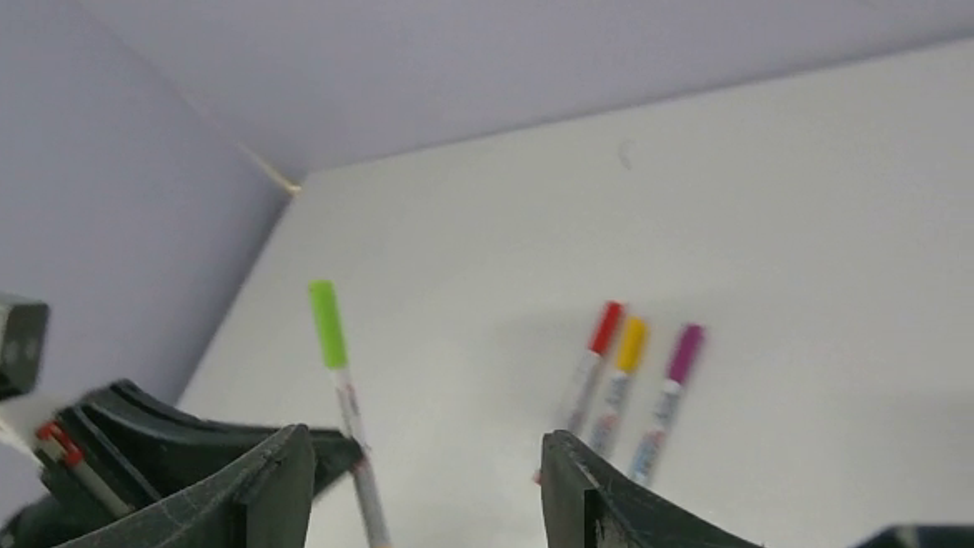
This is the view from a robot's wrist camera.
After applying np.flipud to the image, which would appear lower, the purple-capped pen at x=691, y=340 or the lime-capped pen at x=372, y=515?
the purple-capped pen
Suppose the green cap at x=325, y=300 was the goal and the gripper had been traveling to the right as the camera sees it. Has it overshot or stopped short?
overshot
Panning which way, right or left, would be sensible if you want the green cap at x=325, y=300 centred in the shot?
left
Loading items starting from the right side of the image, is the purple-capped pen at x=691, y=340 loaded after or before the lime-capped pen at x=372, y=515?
before
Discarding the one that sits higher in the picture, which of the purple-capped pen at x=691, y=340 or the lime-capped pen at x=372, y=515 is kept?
the lime-capped pen
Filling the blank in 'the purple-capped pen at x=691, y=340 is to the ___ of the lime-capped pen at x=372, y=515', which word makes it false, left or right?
left
